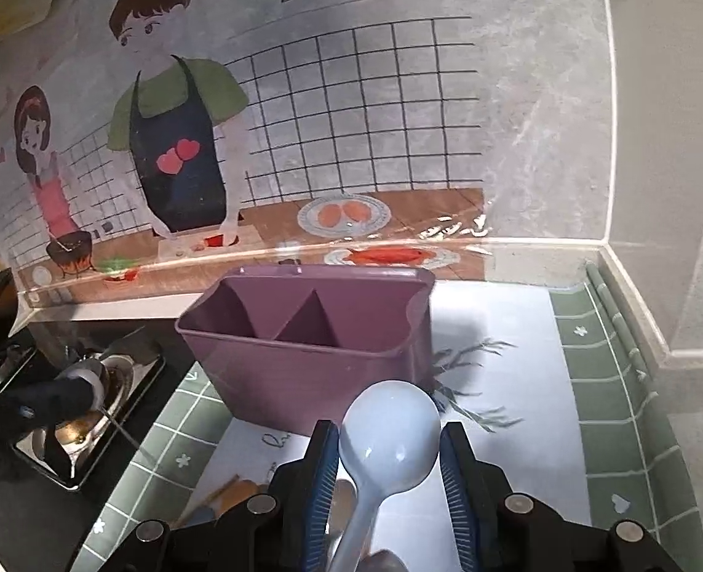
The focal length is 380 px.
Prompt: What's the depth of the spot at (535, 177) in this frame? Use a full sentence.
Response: The spot at (535, 177) lies at roughly 365mm from the camera.

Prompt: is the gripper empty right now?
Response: No, it has a spoon-like utensil between its fingers.

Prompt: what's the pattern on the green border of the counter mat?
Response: It has a grid of white lines with small white shapes such as flowers in it.

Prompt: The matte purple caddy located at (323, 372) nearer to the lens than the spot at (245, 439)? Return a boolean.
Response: True

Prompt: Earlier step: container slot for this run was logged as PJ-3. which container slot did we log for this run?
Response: The container slot was logged as PJ-3.

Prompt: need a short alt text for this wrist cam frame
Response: A gripper holds a utensil in front of a divided container on a kitchen counter.

